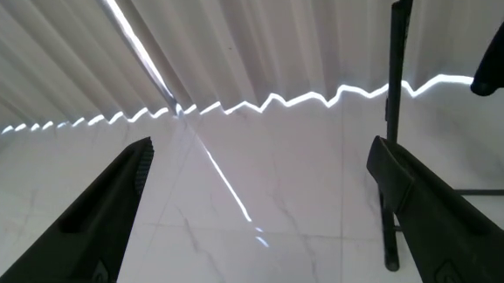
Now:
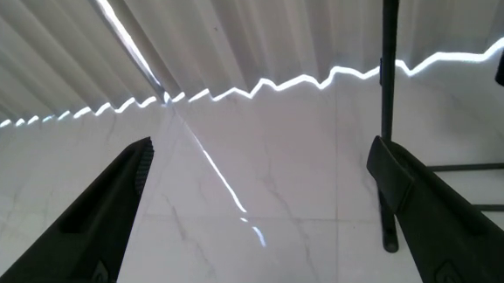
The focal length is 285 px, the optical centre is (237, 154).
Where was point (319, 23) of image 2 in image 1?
[328, 44]
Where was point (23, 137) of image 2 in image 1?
[38, 142]
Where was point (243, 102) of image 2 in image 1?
[253, 116]
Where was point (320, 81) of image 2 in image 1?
[327, 99]
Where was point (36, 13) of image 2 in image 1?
[57, 28]
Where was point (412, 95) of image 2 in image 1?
[416, 116]
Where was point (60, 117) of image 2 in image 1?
[75, 124]
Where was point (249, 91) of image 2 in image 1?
[259, 105]
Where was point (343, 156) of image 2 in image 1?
[349, 175]
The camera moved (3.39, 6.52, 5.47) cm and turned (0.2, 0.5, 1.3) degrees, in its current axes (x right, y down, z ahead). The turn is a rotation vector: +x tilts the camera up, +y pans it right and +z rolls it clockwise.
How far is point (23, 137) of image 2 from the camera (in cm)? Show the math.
In image 1: (38, 142)
Lens distortion: small
With the camera's turn undone = (38, 142) rotated by (-0.2, -0.5, -1.3) degrees = (34, 147)
Parallax in x = 34 − 23 = 11 px
Pixels from centre = 34 − 237 = -203 px
Depth = (focal length × move right − pixels from centre × move ahead) / parallax = (285 × 3.39 − (-203) × 5.47) / 11 = (966.15 − (-1110.41)) / 11 = 2076.56 / 11 = 188.8 cm
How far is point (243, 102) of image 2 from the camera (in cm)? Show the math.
In image 1: (253, 116)
Lens distortion: small
With the camera's turn undone = (253, 116) rotated by (-0.2, -0.5, -1.3) degrees = (250, 117)
Parallax in y = 117 − 102 = 15 px
Pixels from centre = 117 − 154 = -37 px
Depth = (focal length × move down − pixels from centre × move ahead) / parallax = (285 × 6.52 − (-37) × 5.47) / 15 = (1858.2 − (-202.39)) / 15 = 2060.59 / 15 = 137.4 cm
